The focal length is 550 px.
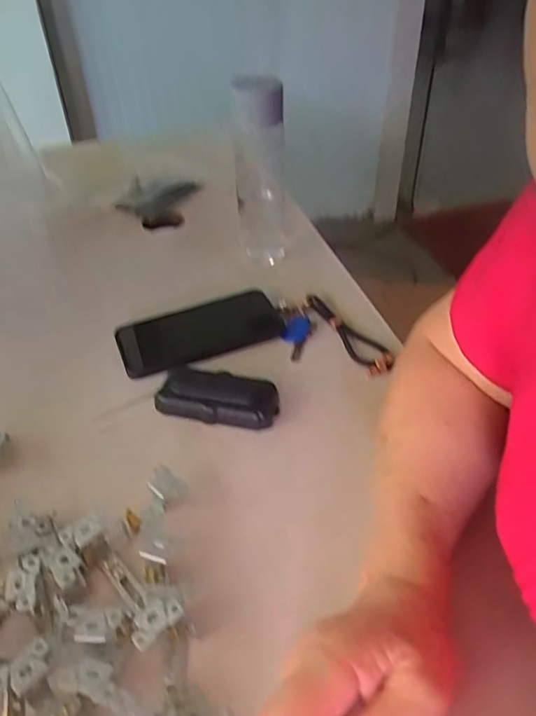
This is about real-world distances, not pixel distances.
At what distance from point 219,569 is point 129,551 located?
0.07 metres

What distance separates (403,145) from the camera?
2.11m

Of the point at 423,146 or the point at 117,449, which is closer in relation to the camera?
the point at 117,449

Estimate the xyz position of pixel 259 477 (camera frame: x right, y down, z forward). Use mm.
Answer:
(-6, 96, 445)

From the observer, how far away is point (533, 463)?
10.94 inches

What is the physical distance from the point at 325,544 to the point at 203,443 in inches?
5.60

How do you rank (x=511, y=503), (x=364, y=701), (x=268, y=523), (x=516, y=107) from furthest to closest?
(x=516, y=107)
(x=268, y=523)
(x=511, y=503)
(x=364, y=701)

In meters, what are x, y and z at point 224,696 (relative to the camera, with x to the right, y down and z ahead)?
(-0.026, 0.200, 0.326)

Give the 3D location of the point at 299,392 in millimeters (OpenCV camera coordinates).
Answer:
(30, 32, 512)

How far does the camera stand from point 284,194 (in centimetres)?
64.8

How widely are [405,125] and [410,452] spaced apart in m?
1.96

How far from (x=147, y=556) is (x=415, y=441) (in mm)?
204

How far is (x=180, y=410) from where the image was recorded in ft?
1.61

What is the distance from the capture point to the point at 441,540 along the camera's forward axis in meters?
0.35

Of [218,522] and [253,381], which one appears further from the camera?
[253,381]

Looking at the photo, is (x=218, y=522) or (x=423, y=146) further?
(x=423, y=146)

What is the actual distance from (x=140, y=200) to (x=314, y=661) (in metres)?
0.69

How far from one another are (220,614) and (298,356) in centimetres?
26.3

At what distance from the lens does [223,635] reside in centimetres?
34.9

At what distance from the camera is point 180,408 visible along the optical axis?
19.27 inches

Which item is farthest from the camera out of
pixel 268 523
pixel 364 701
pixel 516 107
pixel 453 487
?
pixel 516 107

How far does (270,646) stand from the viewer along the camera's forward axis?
1.135 feet

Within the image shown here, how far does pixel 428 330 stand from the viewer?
0.46 metres
